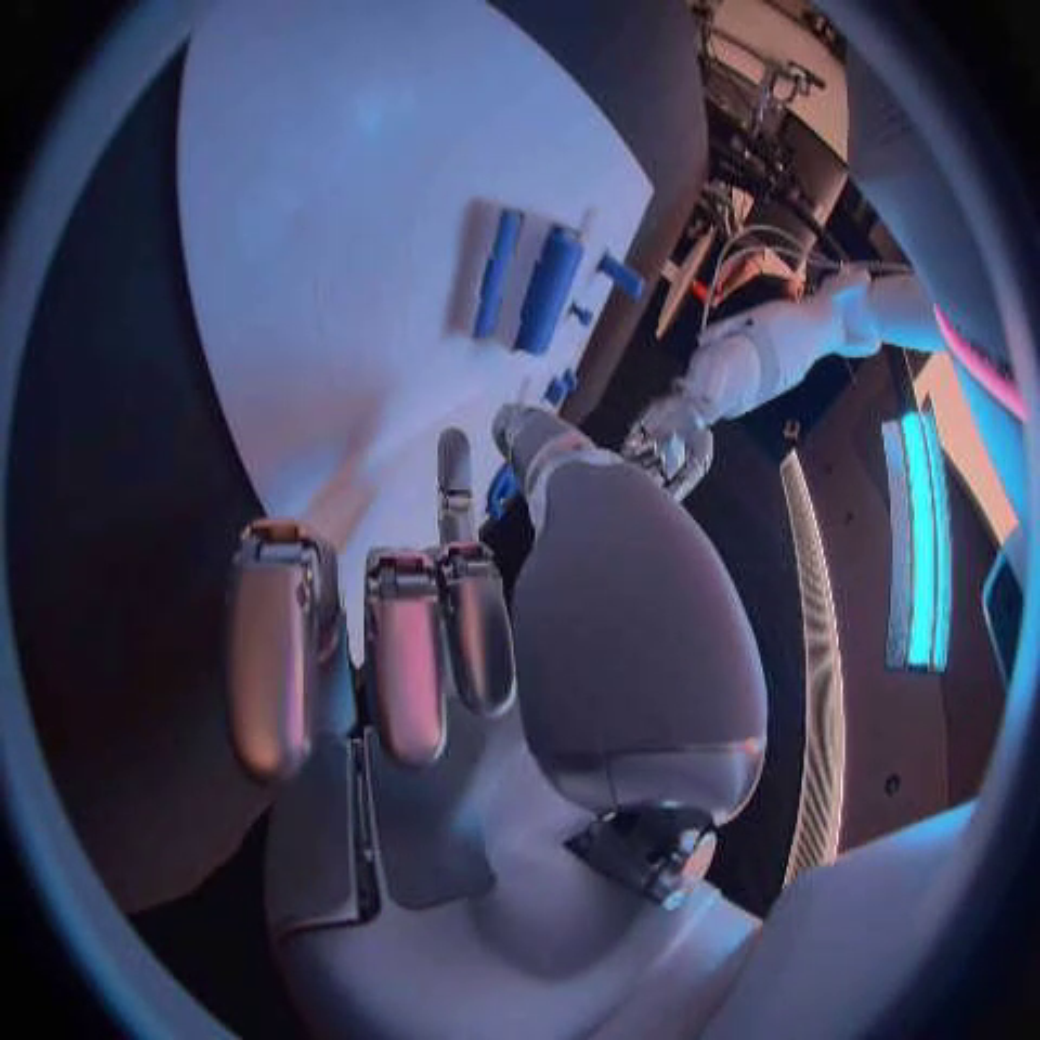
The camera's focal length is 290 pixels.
Quick one: depth of the block @ (544, 289)? (Unit: cm) Leave out the unit. -> 14.0
What is the longest dimension of the block @ (544, 289)? (Unit: cm) Leave out the unit. -> 6.3
